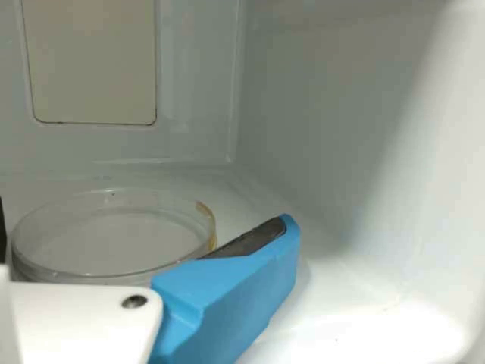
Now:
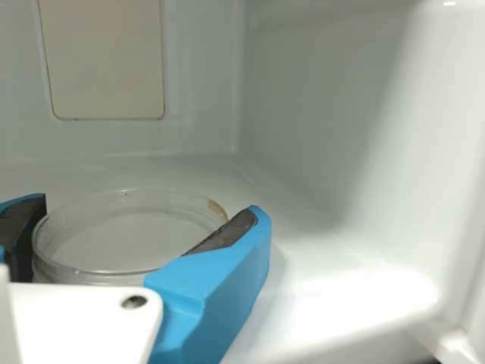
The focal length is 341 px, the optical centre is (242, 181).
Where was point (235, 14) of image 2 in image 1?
[235, 14]
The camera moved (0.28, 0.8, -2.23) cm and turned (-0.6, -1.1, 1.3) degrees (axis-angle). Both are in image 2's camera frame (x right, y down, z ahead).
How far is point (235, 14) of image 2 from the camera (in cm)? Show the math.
Match in image 1: (235, 14)
Lens distortion: small
Without the rotation = (235, 14) rotated by (0.6, 1.1, -1.3) degrees = (238, 10)
Shift in y = 10 − 14 = -4 px, too small to triangulate
Depth by eye ≈ 31.7 cm
